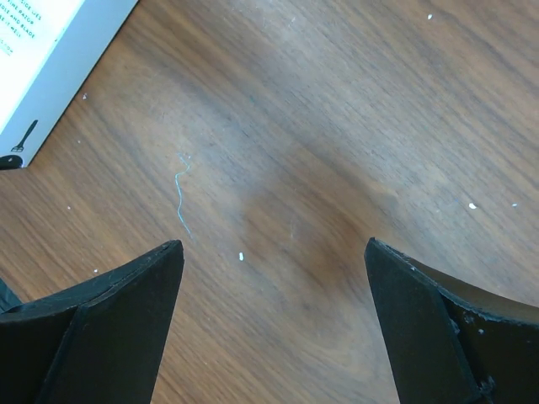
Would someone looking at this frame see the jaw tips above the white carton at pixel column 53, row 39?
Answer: No.
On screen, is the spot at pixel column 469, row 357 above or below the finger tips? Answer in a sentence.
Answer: The spot at pixel column 469, row 357 appears below the finger tips in the frame.
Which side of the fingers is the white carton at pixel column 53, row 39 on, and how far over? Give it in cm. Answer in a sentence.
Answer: Measured left/right from the fingertips, the white carton at pixel column 53, row 39 sits 12 cm left.
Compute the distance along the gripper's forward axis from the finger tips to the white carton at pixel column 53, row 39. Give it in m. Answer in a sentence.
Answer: Looking down the gripper's axis, the fingertips are behind the white carton at pixel column 53, row 39 by 0.11 m.
